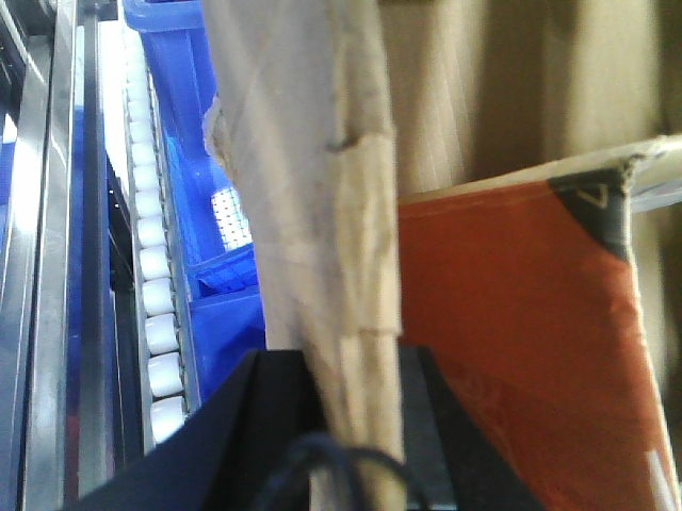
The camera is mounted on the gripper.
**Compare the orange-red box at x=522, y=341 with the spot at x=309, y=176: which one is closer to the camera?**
Going with the spot at x=309, y=176.

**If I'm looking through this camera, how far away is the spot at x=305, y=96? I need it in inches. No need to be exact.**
Somewhere near 3 inches.

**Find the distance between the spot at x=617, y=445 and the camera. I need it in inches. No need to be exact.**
Estimated at 5 inches.

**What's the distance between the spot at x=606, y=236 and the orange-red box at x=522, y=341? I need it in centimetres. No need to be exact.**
Roughly 5 centimetres.

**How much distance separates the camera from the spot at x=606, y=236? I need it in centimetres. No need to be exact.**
Somewhere near 11 centimetres.

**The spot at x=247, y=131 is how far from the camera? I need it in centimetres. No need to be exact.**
Looks like 14 centimetres.

